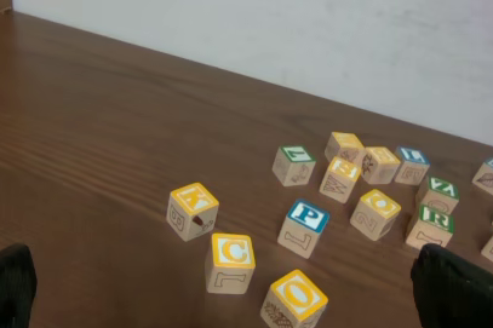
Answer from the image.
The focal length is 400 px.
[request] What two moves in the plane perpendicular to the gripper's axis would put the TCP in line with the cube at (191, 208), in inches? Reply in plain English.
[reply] To center the cube at (191, 208) on the tool axis, the gripper moves 0.9 inches to the left and 4.8 inches down.
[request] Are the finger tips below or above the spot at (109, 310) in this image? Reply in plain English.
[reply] The finger tips appear above the spot at (109, 310) in the image.
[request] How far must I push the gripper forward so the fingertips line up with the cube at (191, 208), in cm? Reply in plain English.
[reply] Projected onto the approach axis, the distance from the fingertips to the cube at (191, 208) comes to 18.0 centimeters.
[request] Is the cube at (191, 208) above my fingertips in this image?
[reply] Yes.
